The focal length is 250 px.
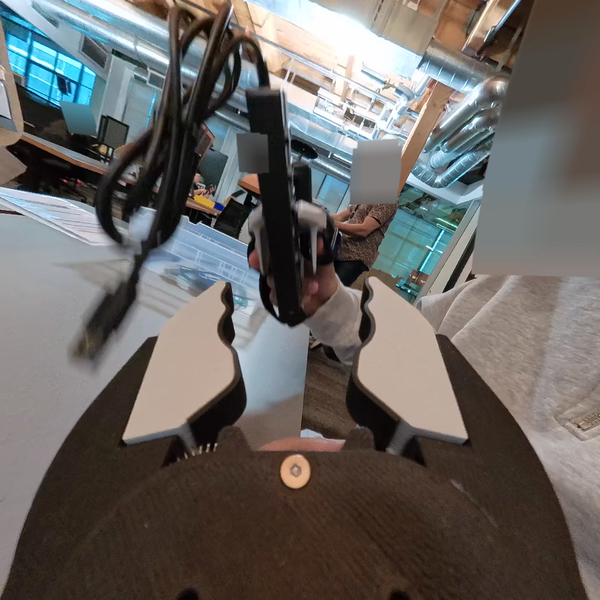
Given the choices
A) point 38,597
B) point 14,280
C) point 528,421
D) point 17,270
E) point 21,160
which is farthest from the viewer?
point 21,160

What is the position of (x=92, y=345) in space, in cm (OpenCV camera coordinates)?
(-12.2, 2.7, 14.8)

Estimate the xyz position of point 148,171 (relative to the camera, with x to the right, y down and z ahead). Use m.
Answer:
(-0.063, -0.054, 0.106)

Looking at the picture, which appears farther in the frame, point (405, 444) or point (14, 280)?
point (14, 280)

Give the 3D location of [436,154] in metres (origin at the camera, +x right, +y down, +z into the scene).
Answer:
(1.892, -2.009, 3.484)

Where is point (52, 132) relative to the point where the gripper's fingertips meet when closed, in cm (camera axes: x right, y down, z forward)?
(-249.0, -168.1, 238.8)

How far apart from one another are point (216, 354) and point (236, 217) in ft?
12.865

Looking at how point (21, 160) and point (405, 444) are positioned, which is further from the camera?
point (21, 160)

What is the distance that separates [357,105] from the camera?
3.972 m

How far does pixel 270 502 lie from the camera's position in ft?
0.151

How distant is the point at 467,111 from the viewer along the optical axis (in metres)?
2.168

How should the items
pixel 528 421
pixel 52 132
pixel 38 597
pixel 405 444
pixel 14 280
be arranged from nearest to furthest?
pixel 38 597 → pixel 405 444 → pixel 528 421 → pixel 14 280 → pixel 52 132

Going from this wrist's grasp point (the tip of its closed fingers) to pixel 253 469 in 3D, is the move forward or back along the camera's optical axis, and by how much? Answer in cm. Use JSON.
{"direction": "back", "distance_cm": 9.4}

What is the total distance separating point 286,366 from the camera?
14.71 inches

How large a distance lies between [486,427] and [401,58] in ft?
10.084

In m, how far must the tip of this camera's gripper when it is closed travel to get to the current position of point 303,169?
0.228

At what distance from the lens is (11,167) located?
6.167 ft

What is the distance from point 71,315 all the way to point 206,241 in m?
0.236

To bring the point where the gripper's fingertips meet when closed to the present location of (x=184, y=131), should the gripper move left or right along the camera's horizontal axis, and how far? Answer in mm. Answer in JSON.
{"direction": "left", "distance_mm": 48}

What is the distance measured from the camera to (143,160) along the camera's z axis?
116 millimetres

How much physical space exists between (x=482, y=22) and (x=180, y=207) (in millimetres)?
3358

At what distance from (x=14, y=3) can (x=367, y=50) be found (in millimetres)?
6365

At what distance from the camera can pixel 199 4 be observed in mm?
3754

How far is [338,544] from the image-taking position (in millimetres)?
41

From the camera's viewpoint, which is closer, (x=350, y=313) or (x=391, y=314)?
(x=391, y=314)

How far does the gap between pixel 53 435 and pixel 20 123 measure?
1.410ft

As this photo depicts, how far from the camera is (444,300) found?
14.76 inches
